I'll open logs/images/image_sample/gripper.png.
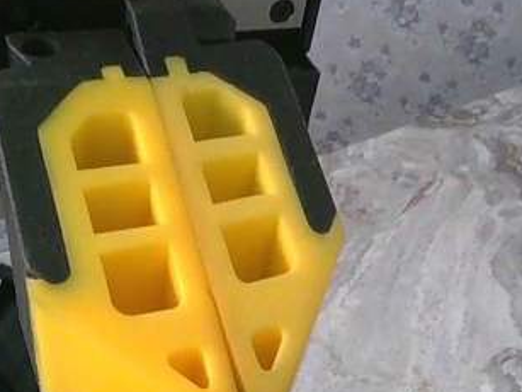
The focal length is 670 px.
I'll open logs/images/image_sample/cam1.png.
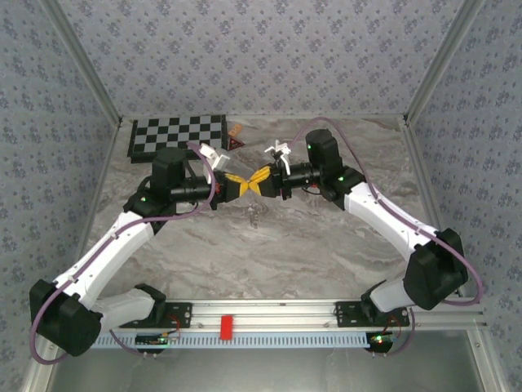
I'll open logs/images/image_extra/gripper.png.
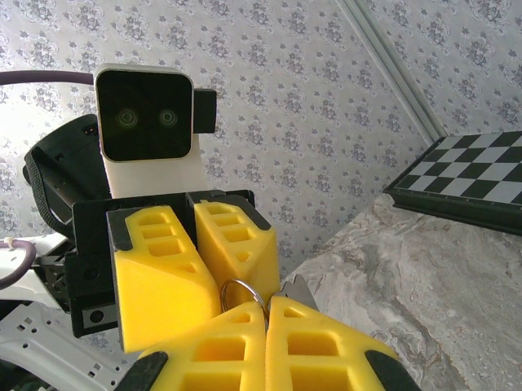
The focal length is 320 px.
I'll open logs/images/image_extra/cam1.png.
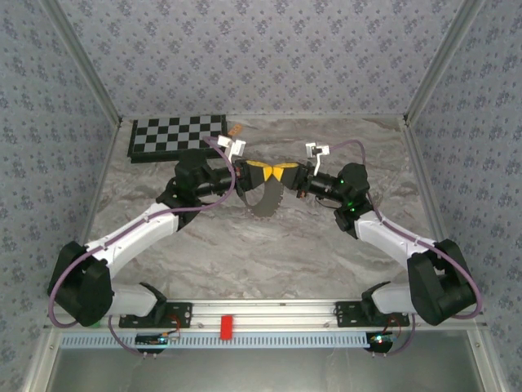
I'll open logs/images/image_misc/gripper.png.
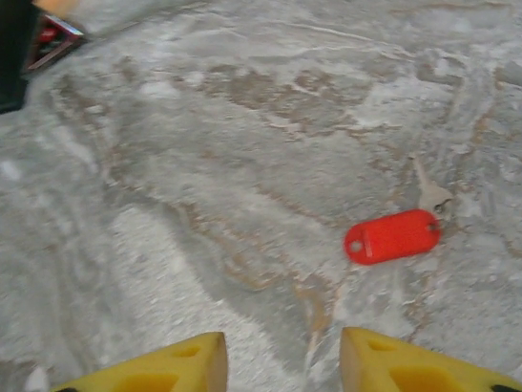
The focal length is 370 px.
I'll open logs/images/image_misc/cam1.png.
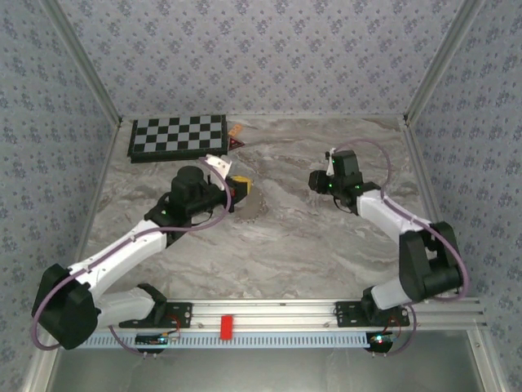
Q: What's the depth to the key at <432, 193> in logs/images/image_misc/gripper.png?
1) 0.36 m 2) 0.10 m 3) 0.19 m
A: 3)
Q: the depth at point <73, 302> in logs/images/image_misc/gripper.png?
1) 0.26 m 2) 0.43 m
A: 1)
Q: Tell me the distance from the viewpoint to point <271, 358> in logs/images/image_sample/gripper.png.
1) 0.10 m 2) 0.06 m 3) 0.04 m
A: 1)
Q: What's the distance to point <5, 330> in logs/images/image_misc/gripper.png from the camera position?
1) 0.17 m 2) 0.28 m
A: 2)
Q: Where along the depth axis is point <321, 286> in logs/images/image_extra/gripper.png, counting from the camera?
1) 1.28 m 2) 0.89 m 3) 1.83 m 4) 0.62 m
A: 4)
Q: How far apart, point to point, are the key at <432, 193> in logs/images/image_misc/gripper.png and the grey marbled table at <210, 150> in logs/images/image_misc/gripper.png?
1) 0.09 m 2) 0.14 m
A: 2)
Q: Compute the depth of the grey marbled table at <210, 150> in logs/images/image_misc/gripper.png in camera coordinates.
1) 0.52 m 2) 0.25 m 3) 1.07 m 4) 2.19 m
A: 2)
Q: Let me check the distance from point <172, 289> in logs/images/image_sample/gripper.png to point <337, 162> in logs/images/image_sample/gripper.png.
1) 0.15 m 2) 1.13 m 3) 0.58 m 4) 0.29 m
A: 3)
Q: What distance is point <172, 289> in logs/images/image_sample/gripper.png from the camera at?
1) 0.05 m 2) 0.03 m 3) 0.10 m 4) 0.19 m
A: 3)
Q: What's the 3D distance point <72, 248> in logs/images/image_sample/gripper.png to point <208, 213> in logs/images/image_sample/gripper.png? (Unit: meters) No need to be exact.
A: 0.02 m.
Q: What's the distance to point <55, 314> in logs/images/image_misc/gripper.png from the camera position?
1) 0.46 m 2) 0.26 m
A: 2)
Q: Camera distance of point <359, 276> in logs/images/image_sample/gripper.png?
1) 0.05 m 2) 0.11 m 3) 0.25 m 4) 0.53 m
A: 4)
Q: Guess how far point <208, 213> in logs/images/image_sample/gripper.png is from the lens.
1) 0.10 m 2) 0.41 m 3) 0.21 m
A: 1)
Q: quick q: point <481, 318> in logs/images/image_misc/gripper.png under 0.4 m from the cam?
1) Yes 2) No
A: 1)
